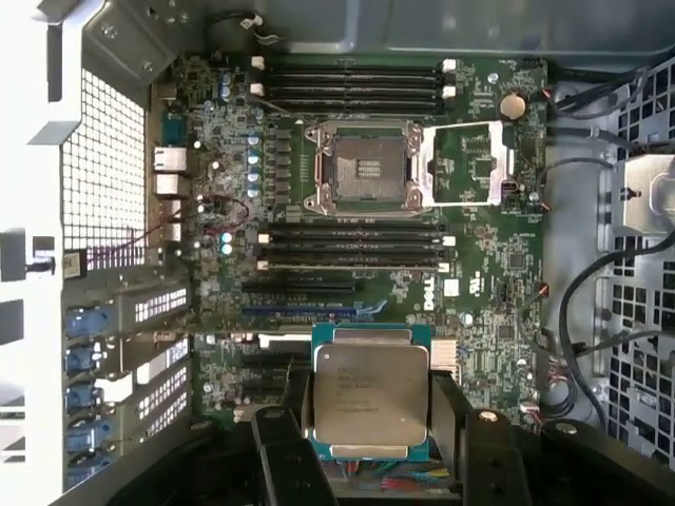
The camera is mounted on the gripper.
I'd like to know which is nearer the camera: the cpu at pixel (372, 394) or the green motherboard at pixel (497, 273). cpu
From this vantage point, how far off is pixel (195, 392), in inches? 13.5
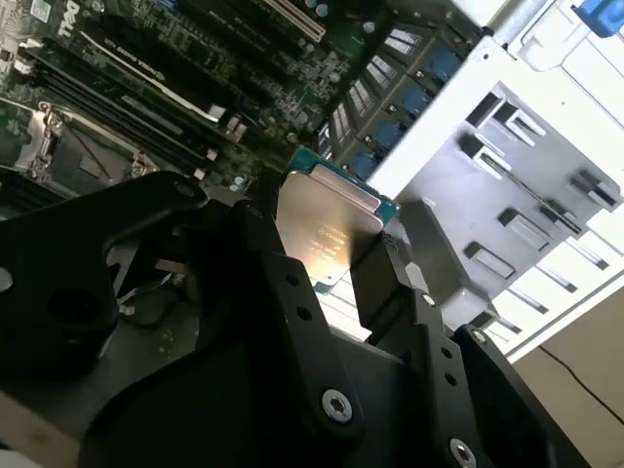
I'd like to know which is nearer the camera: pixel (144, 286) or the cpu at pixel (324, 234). pixel (144, 286)
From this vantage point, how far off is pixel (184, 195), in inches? 4.1
